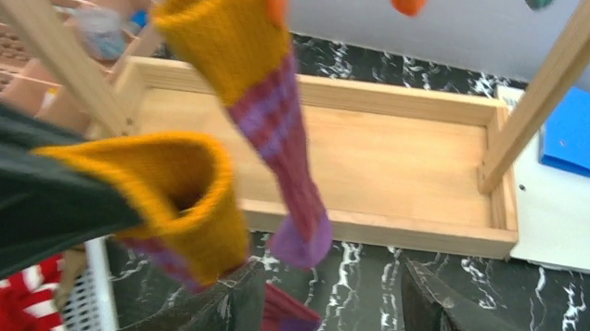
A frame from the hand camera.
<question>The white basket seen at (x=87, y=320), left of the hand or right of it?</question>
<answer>Left</answer>
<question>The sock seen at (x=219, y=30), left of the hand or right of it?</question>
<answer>Left</answer>
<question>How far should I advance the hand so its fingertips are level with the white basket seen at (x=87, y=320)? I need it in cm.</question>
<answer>13.1 cm</answer>
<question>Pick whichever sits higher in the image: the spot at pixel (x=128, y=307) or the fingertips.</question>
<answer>The fingertips</answer>
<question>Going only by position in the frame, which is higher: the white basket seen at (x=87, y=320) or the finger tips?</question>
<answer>The finger tips</answer>
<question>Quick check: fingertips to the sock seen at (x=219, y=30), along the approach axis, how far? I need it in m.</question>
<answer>0.079 m</answer>
